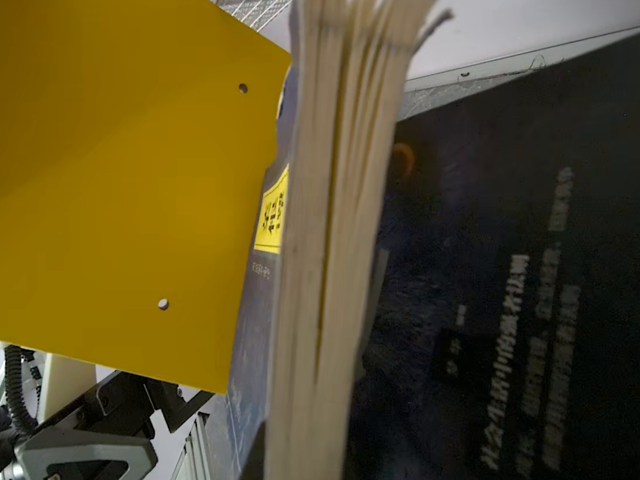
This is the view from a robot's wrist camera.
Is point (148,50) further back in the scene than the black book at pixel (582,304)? yes
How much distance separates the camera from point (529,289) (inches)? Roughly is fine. 4 inches
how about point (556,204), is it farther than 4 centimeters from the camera yes
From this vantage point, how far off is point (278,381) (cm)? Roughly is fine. 8 centimeters
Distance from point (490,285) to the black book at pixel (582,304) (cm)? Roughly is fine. 2 centimeters
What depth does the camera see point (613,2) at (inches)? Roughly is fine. 13 inches
